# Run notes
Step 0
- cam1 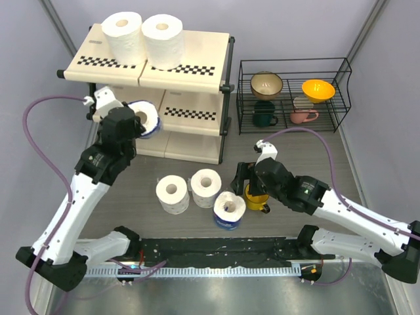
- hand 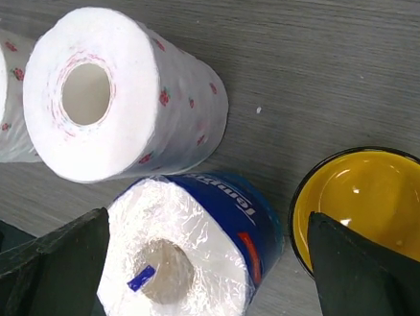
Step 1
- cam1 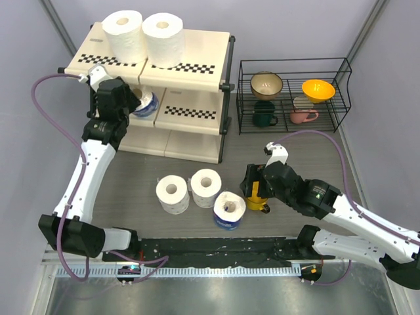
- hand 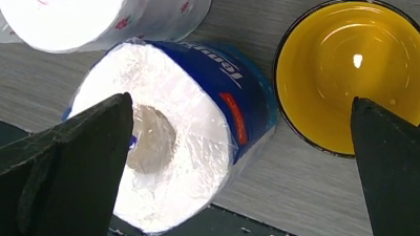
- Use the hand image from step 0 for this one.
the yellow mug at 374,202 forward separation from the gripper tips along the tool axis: 3.1 inches.
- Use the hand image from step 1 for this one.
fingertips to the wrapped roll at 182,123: 3.2 inches.
